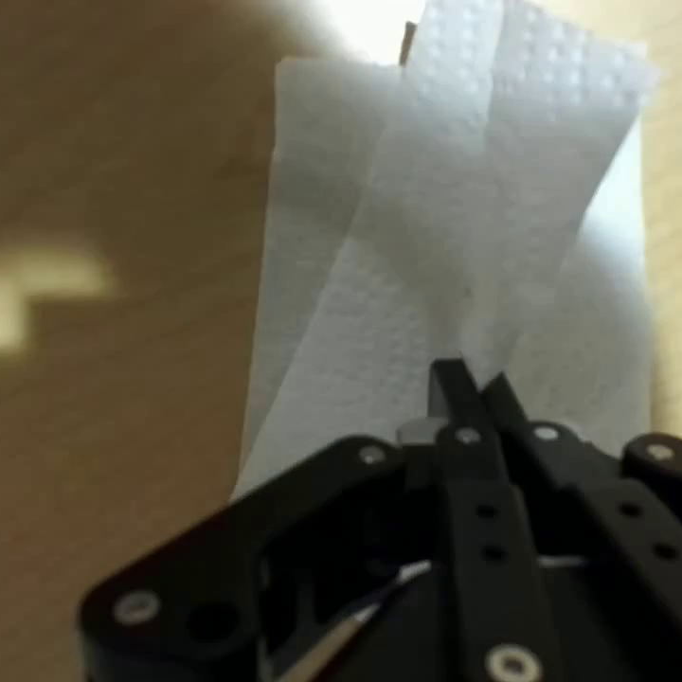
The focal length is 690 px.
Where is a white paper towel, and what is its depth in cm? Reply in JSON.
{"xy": [512, 115], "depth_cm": 17.2}
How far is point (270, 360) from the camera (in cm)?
18.7
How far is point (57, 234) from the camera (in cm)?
17.9
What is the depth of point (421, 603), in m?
0.088
